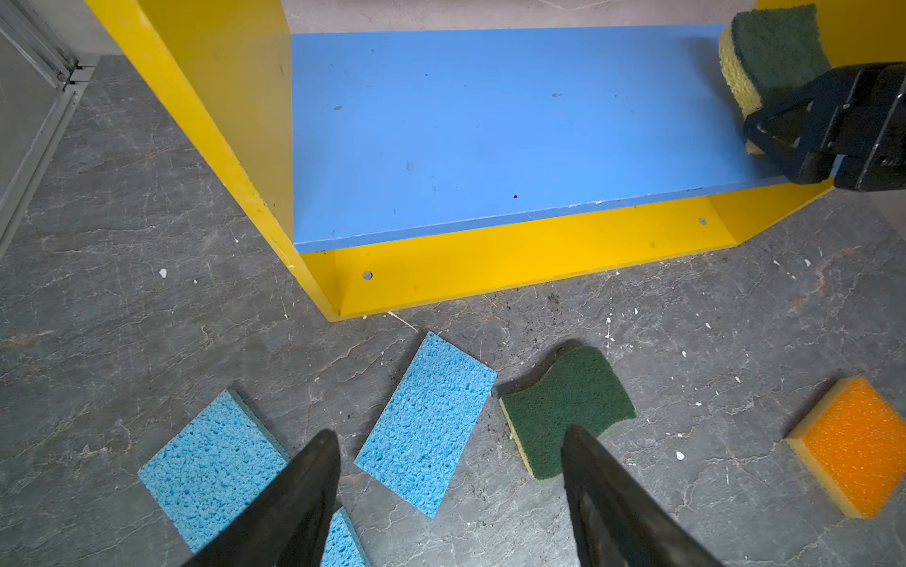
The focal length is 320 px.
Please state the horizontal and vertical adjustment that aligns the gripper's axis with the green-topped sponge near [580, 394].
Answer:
5 inches right and 5 inches down
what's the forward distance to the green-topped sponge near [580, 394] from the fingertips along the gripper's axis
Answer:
around 6 inches
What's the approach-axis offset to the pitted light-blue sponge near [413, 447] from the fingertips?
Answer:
around 4 inches
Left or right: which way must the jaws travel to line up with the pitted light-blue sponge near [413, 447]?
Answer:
left
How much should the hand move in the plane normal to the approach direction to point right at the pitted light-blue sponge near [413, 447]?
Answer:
1 inch left and 6 inches down
